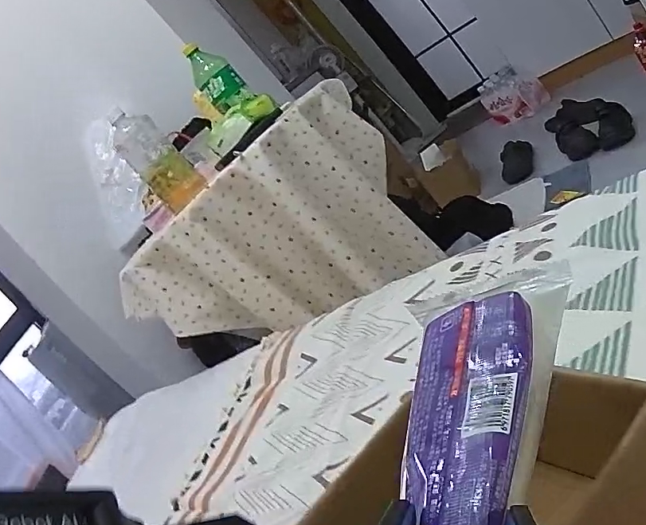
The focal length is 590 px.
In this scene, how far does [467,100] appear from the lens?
3233 mm

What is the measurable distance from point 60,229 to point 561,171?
158.0cm

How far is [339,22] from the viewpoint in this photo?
3255 mm

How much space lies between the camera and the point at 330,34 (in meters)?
3.25

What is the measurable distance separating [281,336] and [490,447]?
29.68 inches

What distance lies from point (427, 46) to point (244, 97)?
93.08 inches

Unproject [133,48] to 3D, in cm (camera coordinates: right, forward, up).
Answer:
(-64.3, 179.8, 70.9)

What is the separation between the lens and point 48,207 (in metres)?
1.75

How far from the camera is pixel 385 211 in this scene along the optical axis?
3.356 ft

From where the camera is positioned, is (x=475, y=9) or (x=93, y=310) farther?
(x=475, y=9)

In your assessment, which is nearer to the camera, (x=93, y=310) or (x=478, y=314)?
(x=478, y=314)

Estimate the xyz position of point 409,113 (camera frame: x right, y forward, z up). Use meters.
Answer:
(0.469, 3.384, 0.877)

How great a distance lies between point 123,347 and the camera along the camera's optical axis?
1.77 m

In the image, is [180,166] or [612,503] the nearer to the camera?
[612,503]

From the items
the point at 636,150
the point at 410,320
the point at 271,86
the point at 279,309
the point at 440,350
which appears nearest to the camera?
the point at 440,350

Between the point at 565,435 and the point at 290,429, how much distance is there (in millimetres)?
423

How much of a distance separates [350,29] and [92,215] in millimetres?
2021

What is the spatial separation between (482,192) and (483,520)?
81.38 inches

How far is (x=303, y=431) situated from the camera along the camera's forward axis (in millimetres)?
618

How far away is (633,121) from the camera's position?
1.68 m

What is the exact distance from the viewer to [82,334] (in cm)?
181.9

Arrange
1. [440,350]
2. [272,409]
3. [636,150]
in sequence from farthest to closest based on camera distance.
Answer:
[636,150]
[272,409]
[440,350]

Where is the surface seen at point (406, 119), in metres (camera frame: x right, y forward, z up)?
(0.450, 3.339, 0.831)
